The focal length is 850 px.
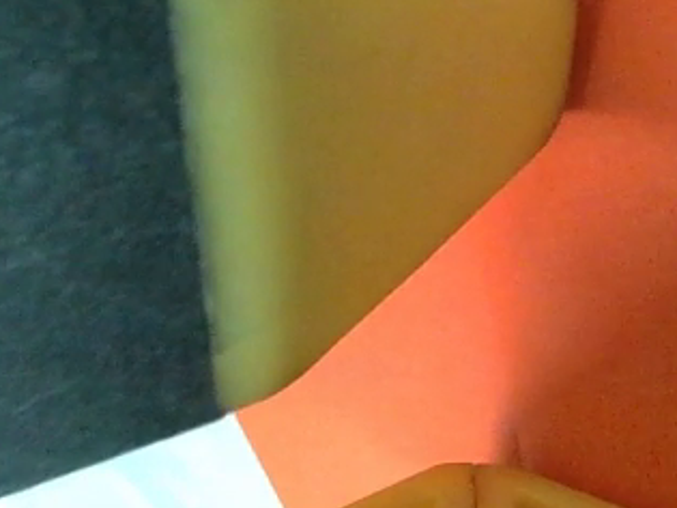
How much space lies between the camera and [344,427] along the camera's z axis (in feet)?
0.372

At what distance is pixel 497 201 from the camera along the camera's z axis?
0.085 metres

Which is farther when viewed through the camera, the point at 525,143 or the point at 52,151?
the point at 525,143

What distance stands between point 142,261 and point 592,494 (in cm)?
5.7

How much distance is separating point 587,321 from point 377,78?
4.0 cm

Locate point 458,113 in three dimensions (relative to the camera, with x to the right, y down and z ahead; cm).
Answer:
(0.9, -1.0, 6.1)

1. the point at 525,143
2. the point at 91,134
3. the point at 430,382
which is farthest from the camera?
the point at 430,382

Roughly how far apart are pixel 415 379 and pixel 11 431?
51 mm

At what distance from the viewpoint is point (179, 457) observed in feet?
0.480

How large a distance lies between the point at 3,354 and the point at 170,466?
0.097 metres

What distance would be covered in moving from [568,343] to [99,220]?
5.0 centimetres

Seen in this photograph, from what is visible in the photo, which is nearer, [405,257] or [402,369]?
[405,257]

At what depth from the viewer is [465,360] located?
94 mm

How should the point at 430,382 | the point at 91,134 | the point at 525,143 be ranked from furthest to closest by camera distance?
1. the point at 430,382
2. the point at 525,143
3. the point at 91,134

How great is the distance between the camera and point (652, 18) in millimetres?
67

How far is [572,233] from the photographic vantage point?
0.261 ft

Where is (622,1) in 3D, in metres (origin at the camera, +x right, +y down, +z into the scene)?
(0.024, -0.022, 0.069)

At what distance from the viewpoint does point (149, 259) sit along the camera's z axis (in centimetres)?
5.3

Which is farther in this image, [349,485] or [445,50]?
[349,485]

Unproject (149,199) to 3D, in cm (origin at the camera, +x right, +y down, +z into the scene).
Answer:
(-1.1, -0.3, 5.0)

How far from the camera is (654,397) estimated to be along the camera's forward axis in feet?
0.256

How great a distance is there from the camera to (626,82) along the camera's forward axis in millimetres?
71
